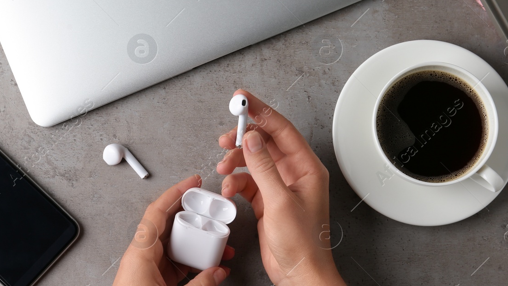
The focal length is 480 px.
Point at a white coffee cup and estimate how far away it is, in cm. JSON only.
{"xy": [491, 136], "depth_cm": 33.6}
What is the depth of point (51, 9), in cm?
38.1
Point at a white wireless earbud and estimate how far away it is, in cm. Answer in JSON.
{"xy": [241, 114], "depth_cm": 32.6}
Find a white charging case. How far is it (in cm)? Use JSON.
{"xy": [201, 228], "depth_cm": 36.2}
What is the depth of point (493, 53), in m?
0.410
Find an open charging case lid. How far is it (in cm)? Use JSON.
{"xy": [209, 205], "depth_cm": 36.9}
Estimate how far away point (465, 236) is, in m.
0.407
